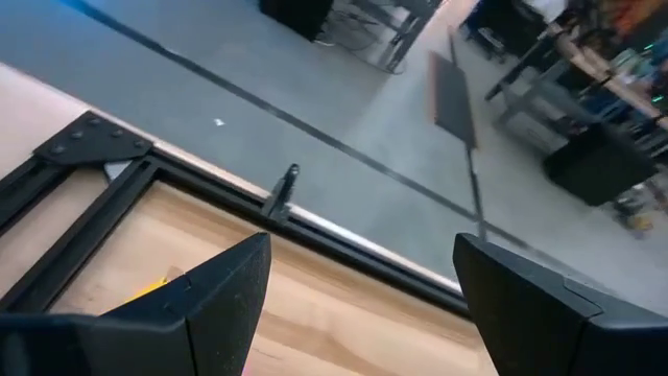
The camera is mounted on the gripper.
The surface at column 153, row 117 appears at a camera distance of 150 centimeters.
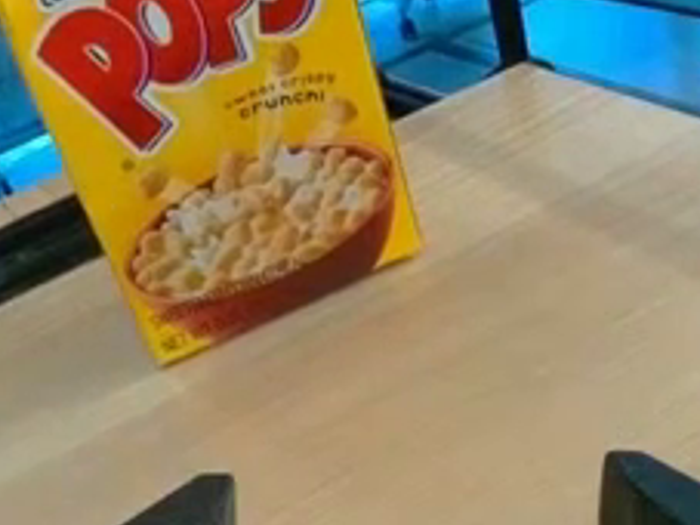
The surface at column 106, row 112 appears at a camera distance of 21 centimeters.
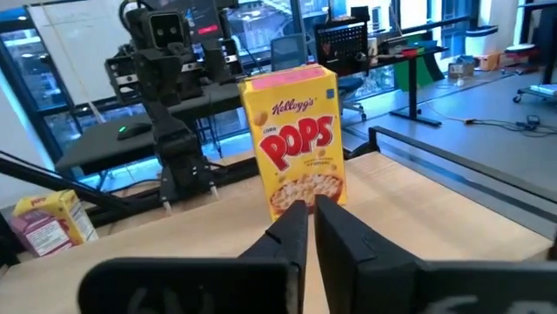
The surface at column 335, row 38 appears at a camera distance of 225 centimeters.
